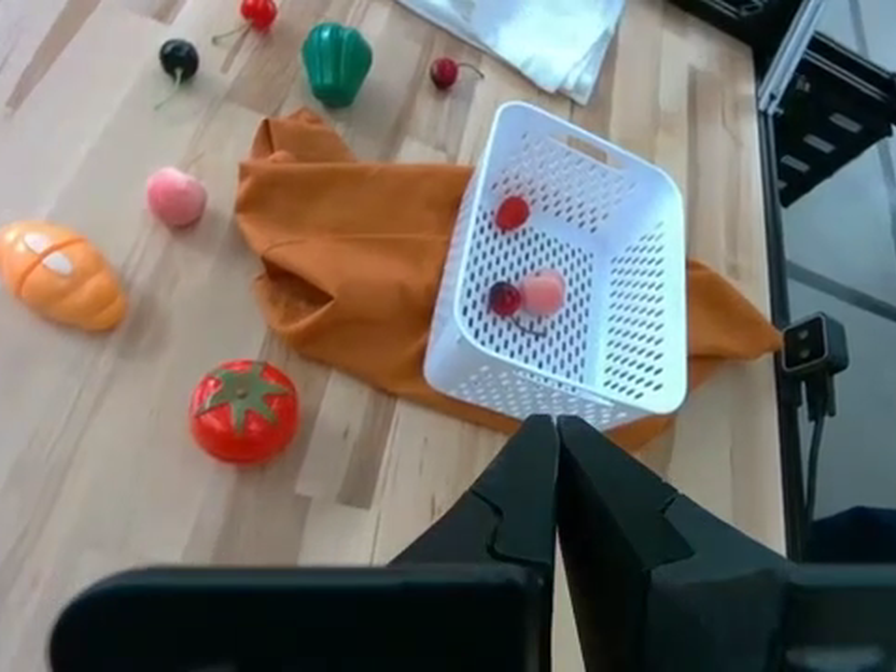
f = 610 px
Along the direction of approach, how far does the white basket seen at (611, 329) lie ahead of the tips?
about 33.0 cm
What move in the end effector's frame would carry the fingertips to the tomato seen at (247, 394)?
left: 14.4 cm, down: 7.4 cm and forward: 18.1 cm
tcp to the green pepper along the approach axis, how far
about 37.4 cm
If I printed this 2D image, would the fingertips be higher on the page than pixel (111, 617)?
yes
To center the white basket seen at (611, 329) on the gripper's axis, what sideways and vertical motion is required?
right: 6.4 cm and down: 9.0 cm
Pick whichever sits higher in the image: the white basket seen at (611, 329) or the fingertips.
the white basket seen at (611, 329)
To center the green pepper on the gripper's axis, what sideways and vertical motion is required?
left: 13.3 cm and up: 10.1 cm
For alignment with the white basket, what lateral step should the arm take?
right: 6.4 cm
